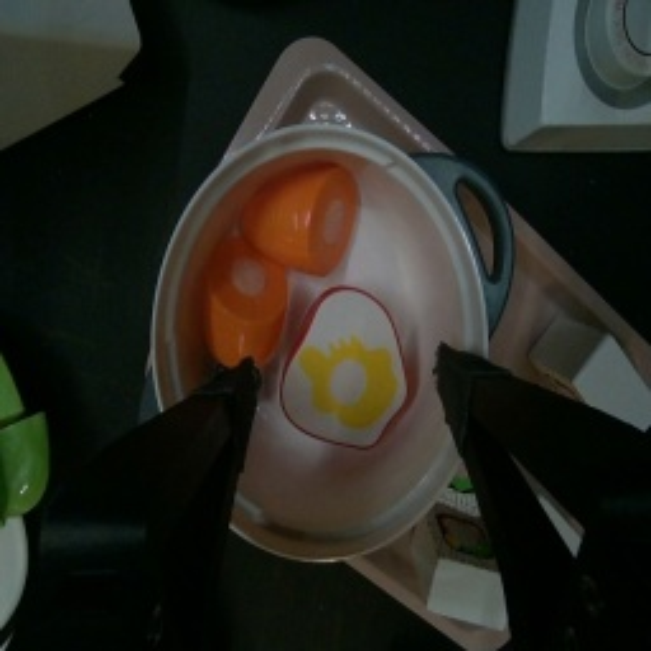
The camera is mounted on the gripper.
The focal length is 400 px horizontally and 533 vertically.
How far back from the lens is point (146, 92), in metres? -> 0.192 metres
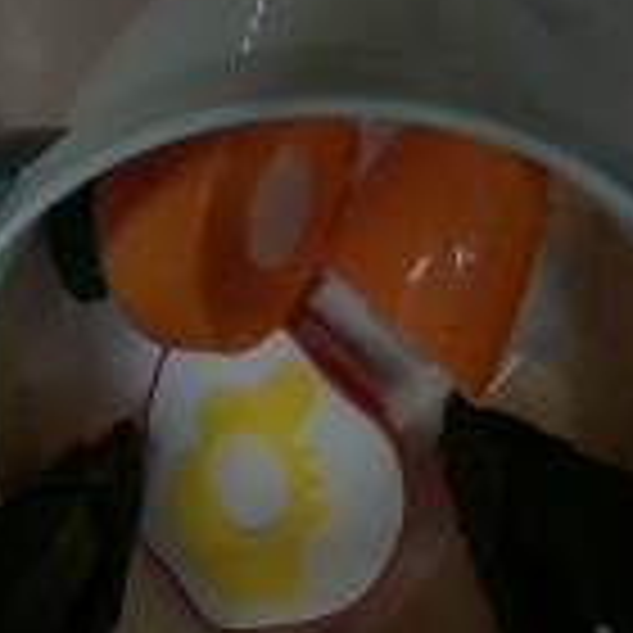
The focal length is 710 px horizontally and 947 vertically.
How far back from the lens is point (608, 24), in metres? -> 0.145 metres
